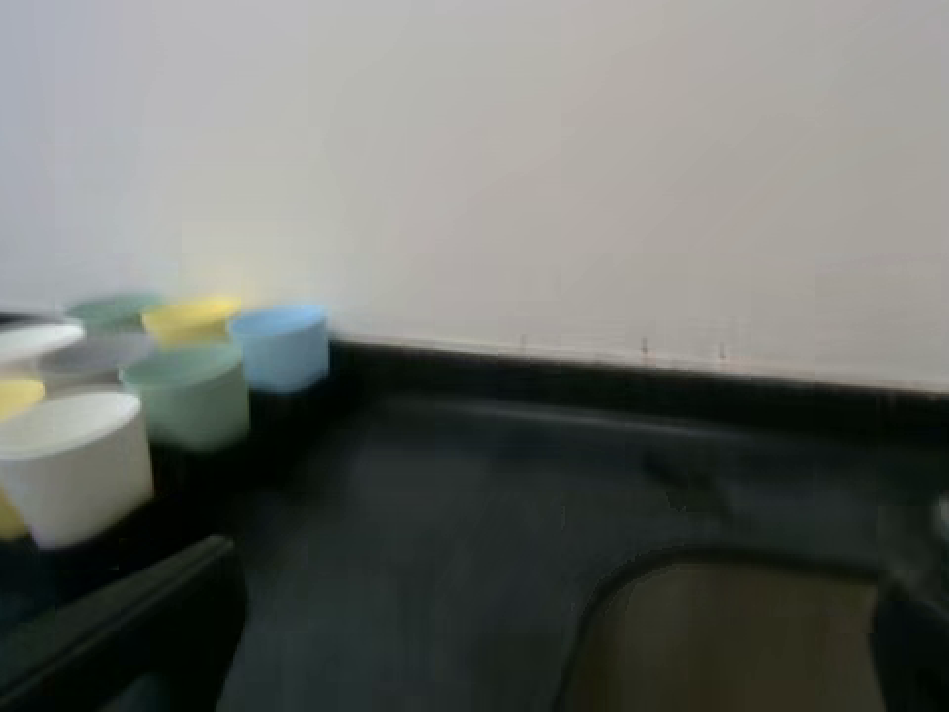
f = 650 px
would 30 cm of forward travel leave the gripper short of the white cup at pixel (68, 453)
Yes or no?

no

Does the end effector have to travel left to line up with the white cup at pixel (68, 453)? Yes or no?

yes

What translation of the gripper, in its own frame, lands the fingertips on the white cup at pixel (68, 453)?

25.7 cm left, 12.2 cm down, 19.4 cm forward

